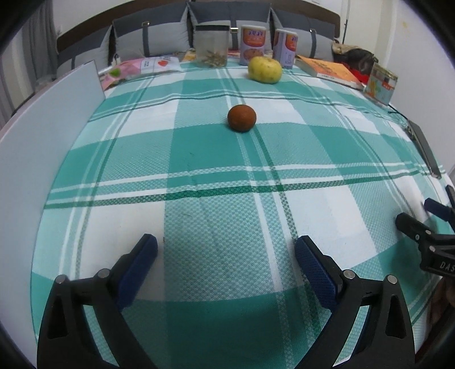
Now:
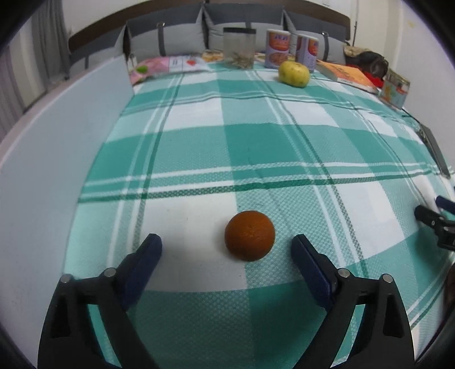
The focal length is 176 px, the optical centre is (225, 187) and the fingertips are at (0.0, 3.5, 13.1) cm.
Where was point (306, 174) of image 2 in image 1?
[248, 180]
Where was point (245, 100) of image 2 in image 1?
[204, 100]
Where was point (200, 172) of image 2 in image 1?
[138, 180]
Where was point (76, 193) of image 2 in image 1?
[42, 200]
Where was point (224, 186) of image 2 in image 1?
[156, 195]
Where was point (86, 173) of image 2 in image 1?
[51, 181]
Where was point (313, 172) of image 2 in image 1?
[258, 177]
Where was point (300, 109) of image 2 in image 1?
[263, 107]
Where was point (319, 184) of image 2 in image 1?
[263, 192]
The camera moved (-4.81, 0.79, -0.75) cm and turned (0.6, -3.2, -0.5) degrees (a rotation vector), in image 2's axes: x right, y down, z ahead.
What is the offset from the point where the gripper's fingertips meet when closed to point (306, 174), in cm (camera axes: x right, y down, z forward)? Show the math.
Same point in image 1: (248, 180)
Lens distortion: too large to triangulate
Depth ~ 15.3 cm
Right of the camera ~ 7.7 cm
Down from the camera ~ -1.2 cm
From the fingertips = (right, down, depth) - fingertips = (7.7, -1.2, 15.3) - (0.0, 3.5, 13.1) = (7.7, -4.7, 2.2) cm
Would closing now pinch that exact spot? no
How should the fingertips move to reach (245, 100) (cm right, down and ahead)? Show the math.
Same point in image 1: (204, 100)
Lens distortion: too large to triangulate
Depth ~ 24.8 cm
Right of the camera ~ 3.1 cm
Down from the camera ~ -13.6 cm
From the fingertips = (right, down, depth) - fingertips = (3.1, -13.6, 24.8) - (0.0, 3.5, 13.1) = (3.1, -17.1, 11.7) cm
Would closing now pinch that exact spot? no
